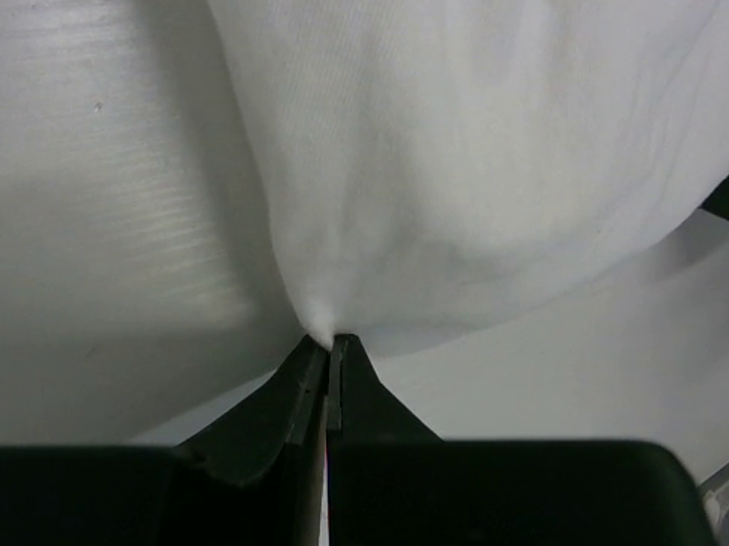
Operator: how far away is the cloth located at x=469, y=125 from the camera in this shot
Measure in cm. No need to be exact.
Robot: roughly 12 centimeters
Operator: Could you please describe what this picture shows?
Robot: The picture shows a close view of white fabric hanging in folds, with its lower tip held between the two dark jaws of a gripper, against a plain whitish-grey background.
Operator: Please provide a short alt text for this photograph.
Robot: A dark gripper pinches the edge of a white cloth above a pale surface.
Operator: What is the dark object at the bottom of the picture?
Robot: It is a gripper with two dark jaws.
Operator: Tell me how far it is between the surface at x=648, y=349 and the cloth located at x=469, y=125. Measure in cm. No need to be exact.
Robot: roughly 17 centimeters
